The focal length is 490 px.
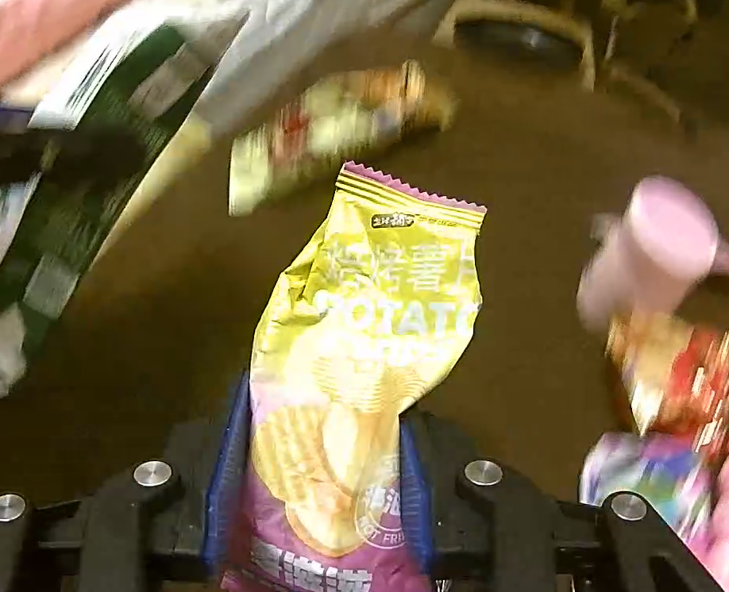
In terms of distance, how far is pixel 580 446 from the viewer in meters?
0.200

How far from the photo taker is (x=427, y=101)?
30.3 cm

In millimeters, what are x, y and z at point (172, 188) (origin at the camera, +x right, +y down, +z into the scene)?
(-118, -66, 282)

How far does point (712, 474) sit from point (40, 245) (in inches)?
11.59

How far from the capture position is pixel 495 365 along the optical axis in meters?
0.224

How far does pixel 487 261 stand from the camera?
0.846 feet

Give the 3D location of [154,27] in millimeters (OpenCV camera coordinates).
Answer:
(-67, -87, 132)

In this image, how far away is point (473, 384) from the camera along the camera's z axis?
0.218m

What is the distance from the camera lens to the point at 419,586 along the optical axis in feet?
0.295

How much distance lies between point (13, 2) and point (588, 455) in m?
0.642

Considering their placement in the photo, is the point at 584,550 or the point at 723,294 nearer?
the point at 584,550

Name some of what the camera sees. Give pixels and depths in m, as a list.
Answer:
- chip bag (356,407): 0.107 m

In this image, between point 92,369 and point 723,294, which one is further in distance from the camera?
point 723,294

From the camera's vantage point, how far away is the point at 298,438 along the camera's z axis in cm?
10.3

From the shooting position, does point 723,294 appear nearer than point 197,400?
No

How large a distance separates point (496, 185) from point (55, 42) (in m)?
0.518

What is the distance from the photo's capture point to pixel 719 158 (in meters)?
0.302

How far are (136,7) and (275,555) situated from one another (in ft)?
2.178
